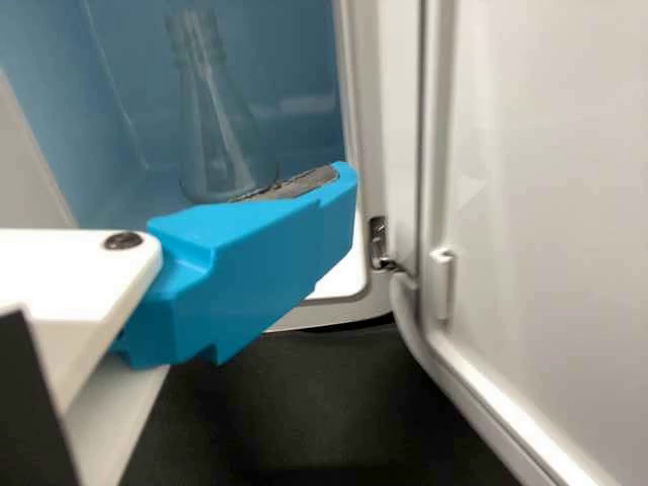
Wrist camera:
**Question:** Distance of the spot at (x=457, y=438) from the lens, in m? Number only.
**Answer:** 0.192

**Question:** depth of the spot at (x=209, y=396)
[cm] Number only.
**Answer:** 23.1

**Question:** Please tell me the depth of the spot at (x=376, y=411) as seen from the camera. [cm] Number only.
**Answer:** 20.8

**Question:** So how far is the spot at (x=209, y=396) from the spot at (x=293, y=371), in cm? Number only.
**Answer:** 4.5

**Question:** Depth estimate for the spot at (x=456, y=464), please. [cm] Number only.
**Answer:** 18.4

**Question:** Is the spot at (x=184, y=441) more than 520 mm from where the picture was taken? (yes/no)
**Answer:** No

